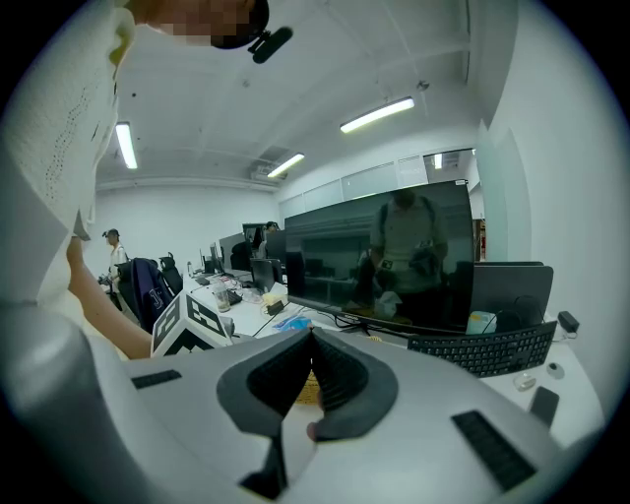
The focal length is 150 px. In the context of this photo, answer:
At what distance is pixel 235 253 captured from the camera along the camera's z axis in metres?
1.032

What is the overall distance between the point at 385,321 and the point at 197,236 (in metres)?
4.146

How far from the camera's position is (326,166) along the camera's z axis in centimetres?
305.5

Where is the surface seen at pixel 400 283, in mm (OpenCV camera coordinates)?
(215, 71, 338)

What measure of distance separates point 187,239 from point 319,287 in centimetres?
393.0

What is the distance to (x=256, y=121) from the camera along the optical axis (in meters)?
2.146

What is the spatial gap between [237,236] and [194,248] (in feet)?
10.412

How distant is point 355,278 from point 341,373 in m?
0.368

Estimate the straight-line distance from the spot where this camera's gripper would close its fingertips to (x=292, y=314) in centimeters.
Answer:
66.9

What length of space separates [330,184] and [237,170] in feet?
8.570

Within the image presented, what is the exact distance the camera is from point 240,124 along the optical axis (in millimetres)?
2109

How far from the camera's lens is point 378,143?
2254 millimetres

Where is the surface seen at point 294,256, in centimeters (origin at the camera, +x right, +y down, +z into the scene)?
(-7.7, 0.7, 58.5)

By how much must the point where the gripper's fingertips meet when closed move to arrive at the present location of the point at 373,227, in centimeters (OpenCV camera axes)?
(16.6, -12.5, 27.2)

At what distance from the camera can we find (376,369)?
0.050 meters

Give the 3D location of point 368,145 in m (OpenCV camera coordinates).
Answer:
(1.044, -2.105, 2.372)

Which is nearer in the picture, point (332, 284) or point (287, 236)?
point (332, 284)

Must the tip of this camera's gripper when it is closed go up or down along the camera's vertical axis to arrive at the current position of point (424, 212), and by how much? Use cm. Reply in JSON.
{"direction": "up", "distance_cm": 15.2}

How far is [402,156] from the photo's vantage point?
6.808 ft

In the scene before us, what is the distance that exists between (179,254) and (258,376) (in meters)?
4.183

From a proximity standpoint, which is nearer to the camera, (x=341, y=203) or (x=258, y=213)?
(x=341, y=203)

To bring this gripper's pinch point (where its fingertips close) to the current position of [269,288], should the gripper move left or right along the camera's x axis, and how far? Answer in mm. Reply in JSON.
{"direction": "left", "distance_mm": 310}

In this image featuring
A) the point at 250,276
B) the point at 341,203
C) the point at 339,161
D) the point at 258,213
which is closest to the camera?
the point at 341,203

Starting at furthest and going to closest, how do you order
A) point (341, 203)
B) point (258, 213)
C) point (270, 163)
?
point (258, 213), point (270, 163), point (341, 203)

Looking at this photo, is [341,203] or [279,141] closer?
[341,203]

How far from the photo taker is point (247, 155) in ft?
10.229

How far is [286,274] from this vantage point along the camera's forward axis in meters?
0.625
